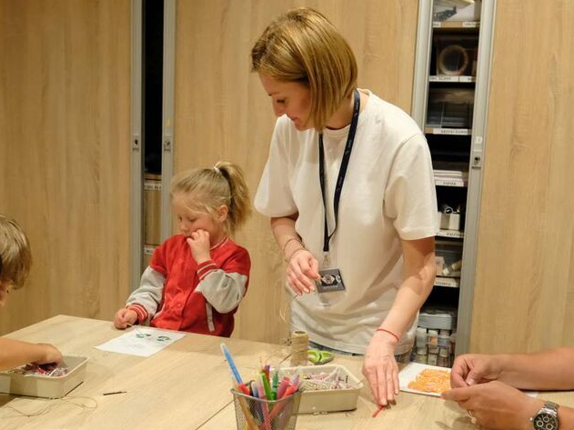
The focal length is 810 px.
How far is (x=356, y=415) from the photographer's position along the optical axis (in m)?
1.73

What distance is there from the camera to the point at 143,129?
375cm

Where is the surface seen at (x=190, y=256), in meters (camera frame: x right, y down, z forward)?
(-0.32, 0.14, 2.67)

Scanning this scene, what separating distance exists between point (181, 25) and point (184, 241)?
4.24ft

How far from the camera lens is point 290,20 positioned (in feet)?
6.51

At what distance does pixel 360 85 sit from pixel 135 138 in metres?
1.06

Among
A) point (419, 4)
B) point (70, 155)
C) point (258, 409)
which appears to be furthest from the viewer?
point (70, 155)

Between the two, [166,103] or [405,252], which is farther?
[166,103]

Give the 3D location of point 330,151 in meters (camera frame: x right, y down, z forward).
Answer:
(0.11, -0.17, 2.17)

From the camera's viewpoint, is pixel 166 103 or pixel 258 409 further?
pixel 166 103

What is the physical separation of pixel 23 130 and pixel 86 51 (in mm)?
518

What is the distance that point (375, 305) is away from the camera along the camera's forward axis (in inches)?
86.0

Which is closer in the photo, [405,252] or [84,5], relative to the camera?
[405,252]

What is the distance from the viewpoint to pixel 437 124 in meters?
3.42

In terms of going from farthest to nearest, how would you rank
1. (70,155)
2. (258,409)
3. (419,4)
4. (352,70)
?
1. (70,155)
2. (419,4)
3. (352,70)
4. (258,409)

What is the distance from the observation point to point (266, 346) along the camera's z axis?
225 cm

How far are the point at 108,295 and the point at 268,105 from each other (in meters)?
1.21

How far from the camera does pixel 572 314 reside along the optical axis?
3.22m

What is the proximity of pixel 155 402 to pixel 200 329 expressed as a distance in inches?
33.2

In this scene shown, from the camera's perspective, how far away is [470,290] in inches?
131

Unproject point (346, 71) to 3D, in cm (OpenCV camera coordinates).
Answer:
(14, -34, 200)

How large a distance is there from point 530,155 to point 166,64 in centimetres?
161

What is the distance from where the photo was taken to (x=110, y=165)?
3.82 metres
